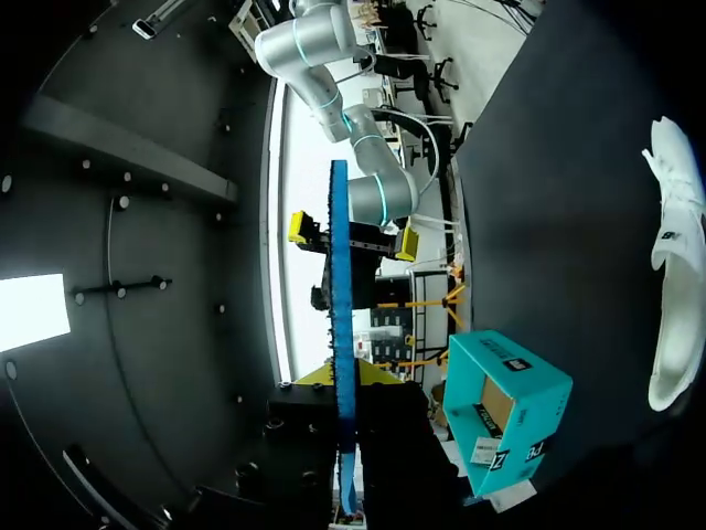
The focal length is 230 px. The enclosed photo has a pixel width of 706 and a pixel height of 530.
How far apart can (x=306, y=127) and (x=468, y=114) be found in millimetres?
2539

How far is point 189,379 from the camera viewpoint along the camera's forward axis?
2.094 m

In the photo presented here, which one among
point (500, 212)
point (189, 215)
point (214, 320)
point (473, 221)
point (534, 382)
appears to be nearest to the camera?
point (534, 382)

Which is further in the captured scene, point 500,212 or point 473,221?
point 473,221

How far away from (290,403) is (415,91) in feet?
11.037

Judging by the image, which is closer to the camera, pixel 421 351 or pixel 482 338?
pixel 482 338

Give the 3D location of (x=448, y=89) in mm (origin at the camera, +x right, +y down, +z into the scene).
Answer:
(1279, -2365, 2162)

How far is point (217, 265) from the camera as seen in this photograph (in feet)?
9.705

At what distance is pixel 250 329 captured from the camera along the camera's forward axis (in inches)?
122.77

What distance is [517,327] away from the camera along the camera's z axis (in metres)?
0.483

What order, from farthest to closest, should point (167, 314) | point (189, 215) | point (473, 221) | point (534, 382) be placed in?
1. point (189, 215)
2. point (167, 314)
3. point (473, 221)
4. point (534, 382)

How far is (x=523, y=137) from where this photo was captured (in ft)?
1.192

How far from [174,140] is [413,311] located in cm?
356.6

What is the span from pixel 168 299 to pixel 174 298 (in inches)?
4.48

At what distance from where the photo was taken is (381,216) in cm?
45.2

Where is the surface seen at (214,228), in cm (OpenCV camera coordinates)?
(-192.9, -60.9, 286.9)

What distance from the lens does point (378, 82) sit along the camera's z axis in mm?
3099

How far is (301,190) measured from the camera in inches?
131.05

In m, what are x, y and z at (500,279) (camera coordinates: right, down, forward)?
(0.447, 0.027, 0.593)

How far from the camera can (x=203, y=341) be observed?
2.509 metres

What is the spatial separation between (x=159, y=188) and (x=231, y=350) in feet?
8.267

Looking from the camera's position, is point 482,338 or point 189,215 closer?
point 482,338

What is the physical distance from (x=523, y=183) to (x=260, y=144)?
140.88 inches
